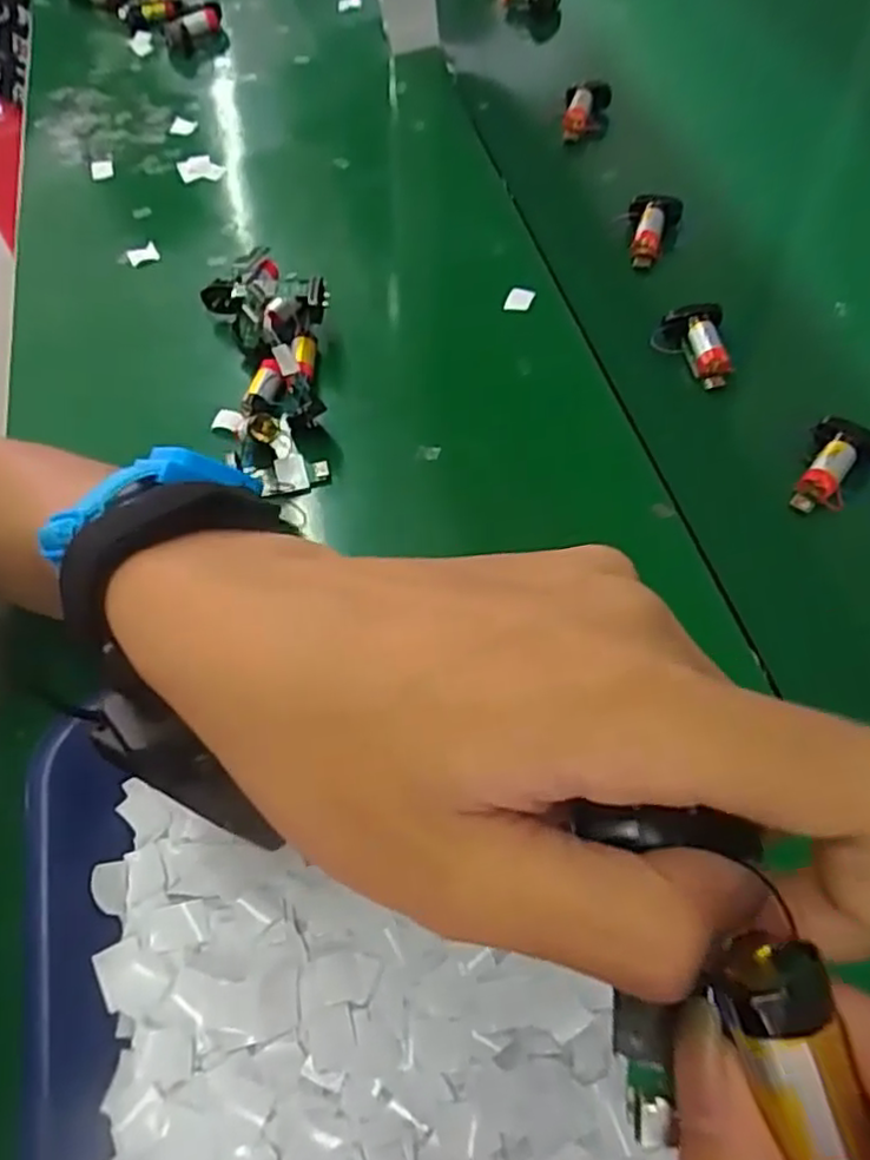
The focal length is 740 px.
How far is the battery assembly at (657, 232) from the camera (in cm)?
47.2
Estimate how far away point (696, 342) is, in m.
0.408
